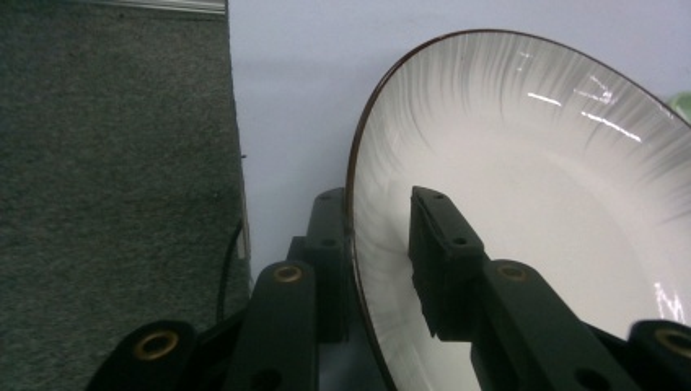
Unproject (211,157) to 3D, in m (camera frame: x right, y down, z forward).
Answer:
(-0.331, -0.095, 0.867)

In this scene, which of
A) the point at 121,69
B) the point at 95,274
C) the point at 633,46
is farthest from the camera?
the point at 121,69

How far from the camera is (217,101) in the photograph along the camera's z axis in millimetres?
941

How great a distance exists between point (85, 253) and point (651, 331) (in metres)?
0.863

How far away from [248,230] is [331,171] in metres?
0.038

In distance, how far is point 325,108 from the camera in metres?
0.144

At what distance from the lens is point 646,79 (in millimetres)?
228

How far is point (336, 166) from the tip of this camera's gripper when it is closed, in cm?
3.0

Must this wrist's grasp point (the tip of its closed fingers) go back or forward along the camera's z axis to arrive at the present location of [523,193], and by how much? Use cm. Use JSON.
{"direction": "forward", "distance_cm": 3.1}

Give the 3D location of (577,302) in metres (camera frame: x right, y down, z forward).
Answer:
(0.082, 0.038, 0.124)

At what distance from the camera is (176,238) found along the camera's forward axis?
76.1cm

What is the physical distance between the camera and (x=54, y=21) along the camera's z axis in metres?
0.893

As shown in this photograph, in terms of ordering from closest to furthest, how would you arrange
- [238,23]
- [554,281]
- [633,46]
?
[554,281], [238,23], [633,46]

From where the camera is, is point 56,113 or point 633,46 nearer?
point 633,46

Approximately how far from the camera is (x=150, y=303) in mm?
696

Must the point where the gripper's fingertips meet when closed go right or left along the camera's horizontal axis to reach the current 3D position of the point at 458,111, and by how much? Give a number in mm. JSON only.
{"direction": "right", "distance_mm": 36}

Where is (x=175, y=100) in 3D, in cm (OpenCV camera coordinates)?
(-43.8, -24.5, 90.3)

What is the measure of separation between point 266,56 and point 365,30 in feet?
0.175

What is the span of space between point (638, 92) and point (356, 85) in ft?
0.414

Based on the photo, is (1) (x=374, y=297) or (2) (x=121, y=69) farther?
(2) (x=121, y=69)

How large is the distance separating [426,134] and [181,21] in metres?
1.127

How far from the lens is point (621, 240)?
0.495ft

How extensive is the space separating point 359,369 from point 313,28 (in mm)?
141

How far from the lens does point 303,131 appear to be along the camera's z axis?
0.137m

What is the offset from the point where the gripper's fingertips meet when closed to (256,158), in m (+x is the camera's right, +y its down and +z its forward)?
(-0.041, -0.021, 0.012)

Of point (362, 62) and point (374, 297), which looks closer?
point (374, 297)

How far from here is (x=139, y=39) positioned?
0.946 meters
